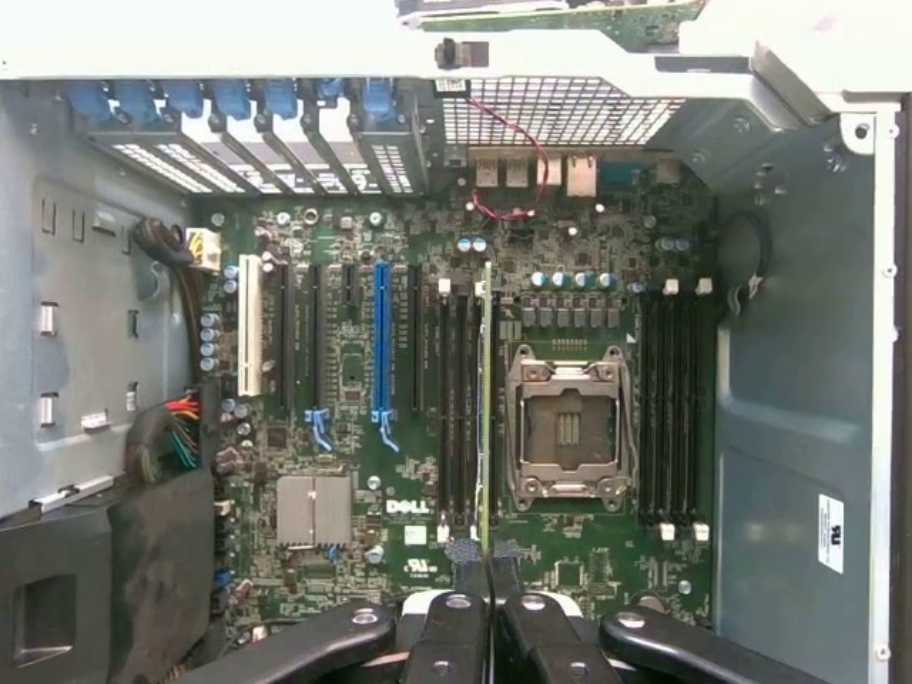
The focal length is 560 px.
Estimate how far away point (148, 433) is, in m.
0.28
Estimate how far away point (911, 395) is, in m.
0.20
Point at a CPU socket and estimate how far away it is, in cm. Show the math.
Position in the image: (567, 406)
Opposite edges: (570, 362), (570, 498)
Size in pixels = 498 - 362 = 136 px
Actual size ≈ 8.3 cm
Depth = focal length × actual size / size in pixels = 560 × 8.3 / 136 = 34.2 cm
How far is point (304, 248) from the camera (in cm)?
35.2
